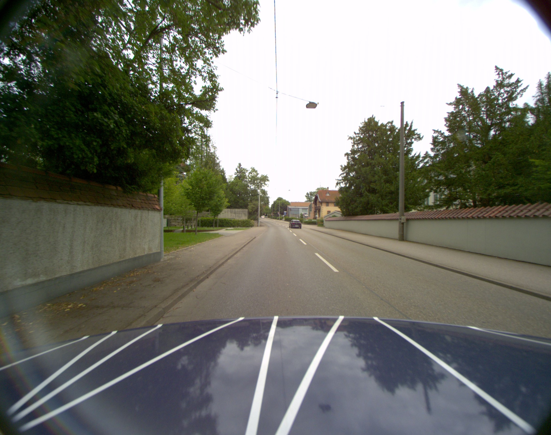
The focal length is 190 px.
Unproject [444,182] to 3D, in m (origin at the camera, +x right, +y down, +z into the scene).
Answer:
(10.20, -2.22, 11.74)

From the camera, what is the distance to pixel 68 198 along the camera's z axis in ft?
12.0

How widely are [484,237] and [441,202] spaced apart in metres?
3.38

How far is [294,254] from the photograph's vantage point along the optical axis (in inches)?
357

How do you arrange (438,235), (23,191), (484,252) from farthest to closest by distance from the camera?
(438,235) > (484,252) > (23,191)

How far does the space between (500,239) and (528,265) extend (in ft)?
3.83

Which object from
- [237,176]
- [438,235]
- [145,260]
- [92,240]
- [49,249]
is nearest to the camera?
[49,249]

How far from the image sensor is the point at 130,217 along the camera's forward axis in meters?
5.12

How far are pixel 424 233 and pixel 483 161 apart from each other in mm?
4912

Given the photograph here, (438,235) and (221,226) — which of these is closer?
(438,235)

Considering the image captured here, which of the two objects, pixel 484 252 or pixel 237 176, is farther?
pixel 237 176

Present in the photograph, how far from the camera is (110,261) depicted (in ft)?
14.8

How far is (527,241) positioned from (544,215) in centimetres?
91

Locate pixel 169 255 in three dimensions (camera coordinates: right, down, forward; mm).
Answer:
(-4482, 1486, 8074)

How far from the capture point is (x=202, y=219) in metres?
33.3

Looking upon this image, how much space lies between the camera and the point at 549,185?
6.65m

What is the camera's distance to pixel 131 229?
16.8ft

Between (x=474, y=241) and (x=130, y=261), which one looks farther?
(x=474, y=241)

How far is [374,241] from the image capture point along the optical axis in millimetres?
14321

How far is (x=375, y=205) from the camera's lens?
62.4 ft

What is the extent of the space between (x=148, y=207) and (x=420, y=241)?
44.8ft

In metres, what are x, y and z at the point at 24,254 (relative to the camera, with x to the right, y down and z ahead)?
(-3.88, 0.54, 2.97)

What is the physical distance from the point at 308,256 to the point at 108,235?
6865 mm
